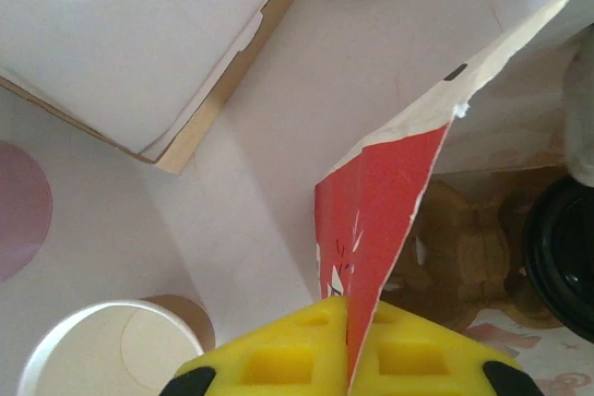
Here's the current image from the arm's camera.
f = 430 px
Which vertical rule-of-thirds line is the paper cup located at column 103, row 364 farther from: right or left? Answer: Right
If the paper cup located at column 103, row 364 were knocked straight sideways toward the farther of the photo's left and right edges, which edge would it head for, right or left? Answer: Right
